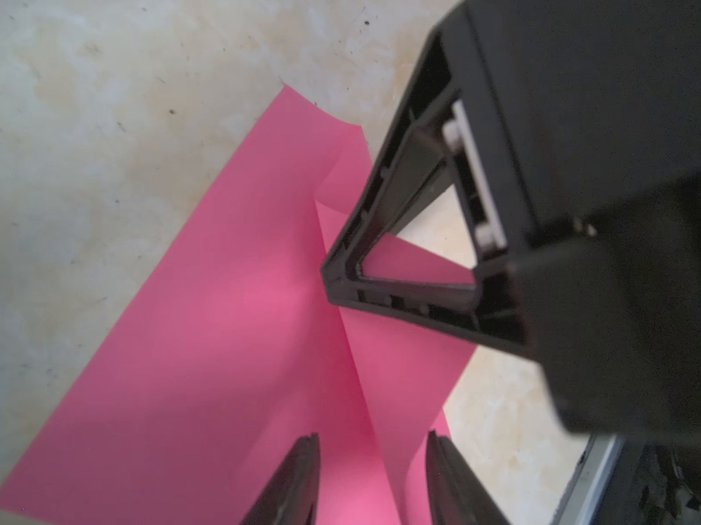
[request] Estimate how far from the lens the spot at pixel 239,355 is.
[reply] 12.1 cm.
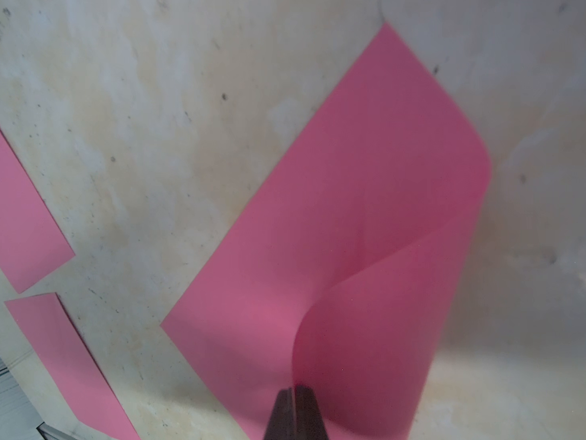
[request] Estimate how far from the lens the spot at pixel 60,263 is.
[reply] 21.8 cm.
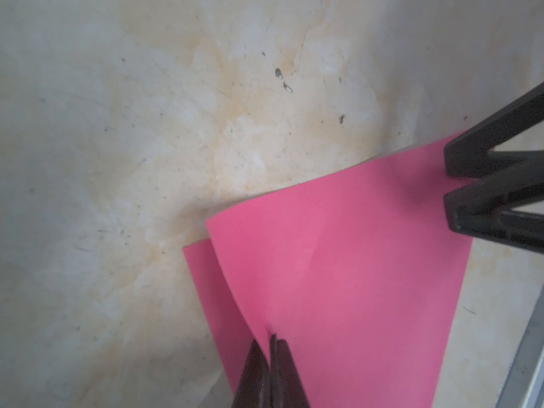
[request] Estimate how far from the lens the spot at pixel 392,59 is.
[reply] 12.8 cm.
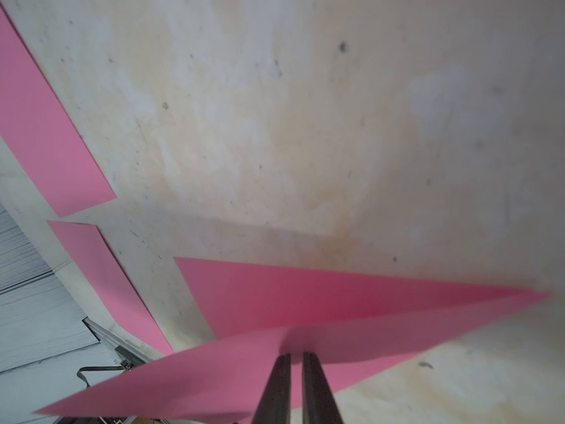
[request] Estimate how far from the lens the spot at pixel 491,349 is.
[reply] 7.0 cm.
